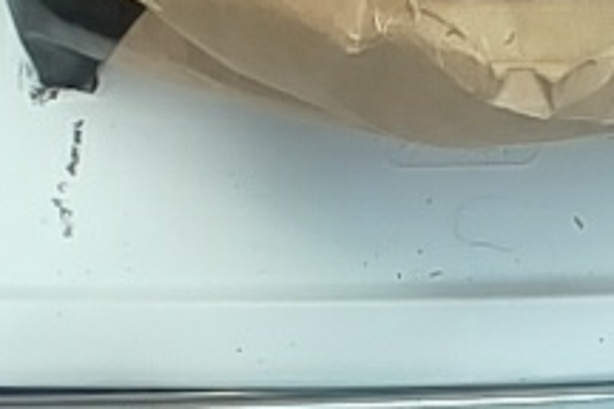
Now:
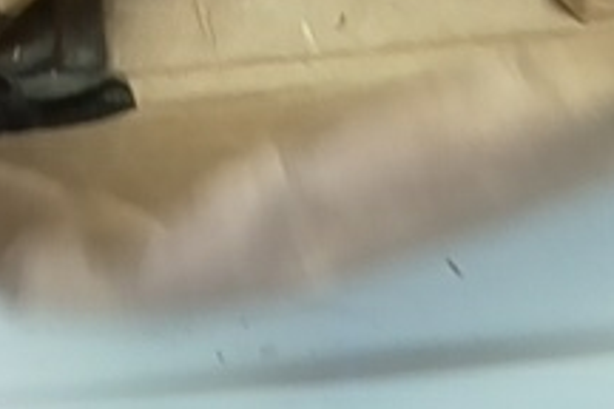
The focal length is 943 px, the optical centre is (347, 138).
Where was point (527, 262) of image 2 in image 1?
out of view
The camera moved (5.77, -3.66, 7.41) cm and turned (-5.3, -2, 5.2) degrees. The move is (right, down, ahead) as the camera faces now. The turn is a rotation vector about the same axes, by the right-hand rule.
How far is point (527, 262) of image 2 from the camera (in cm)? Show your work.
In image 1: out of view, so can't triangulate
Depth ≈ 20.8 cm
